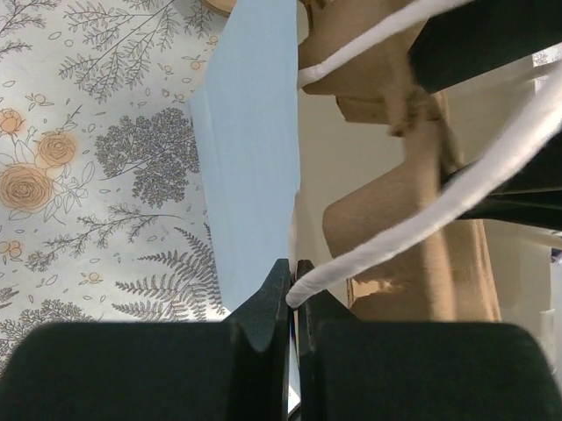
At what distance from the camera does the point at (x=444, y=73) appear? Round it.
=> 15 centimeters
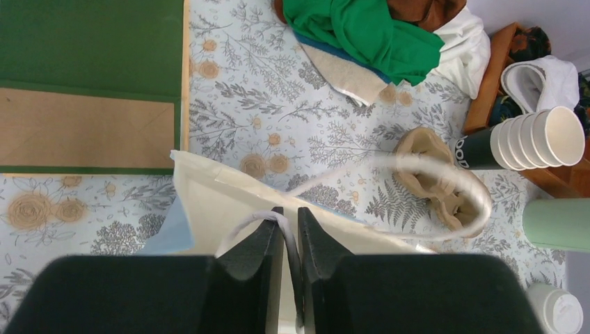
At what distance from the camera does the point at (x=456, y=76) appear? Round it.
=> 59 centimeters
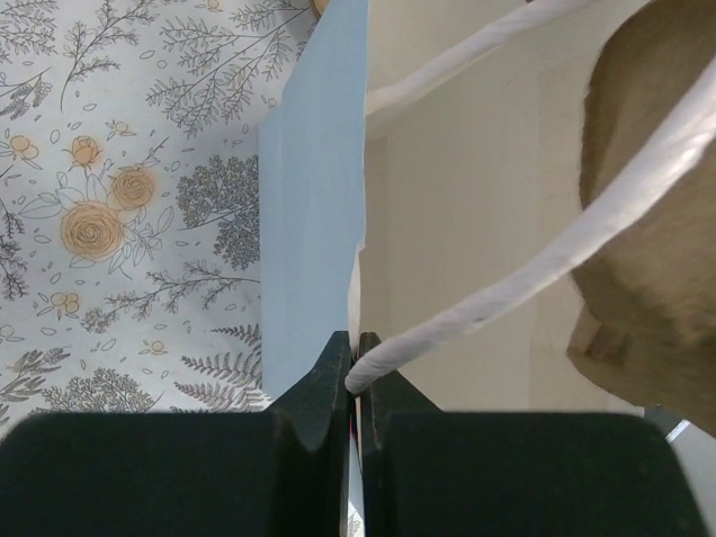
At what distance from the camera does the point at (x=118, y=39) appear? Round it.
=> 35 centimeters
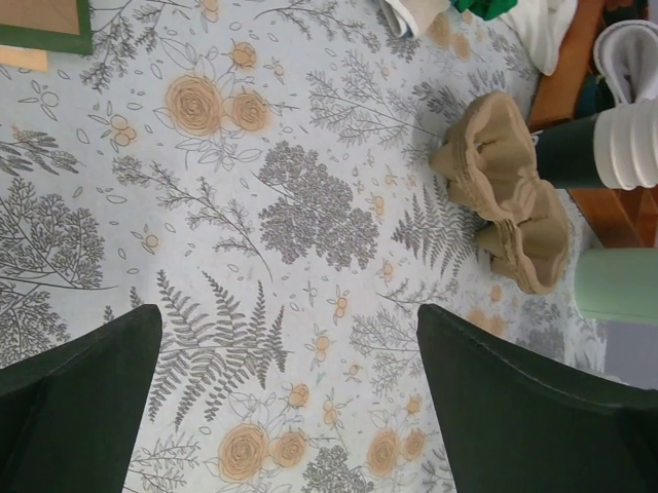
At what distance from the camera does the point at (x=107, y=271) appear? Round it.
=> 25 centimeters
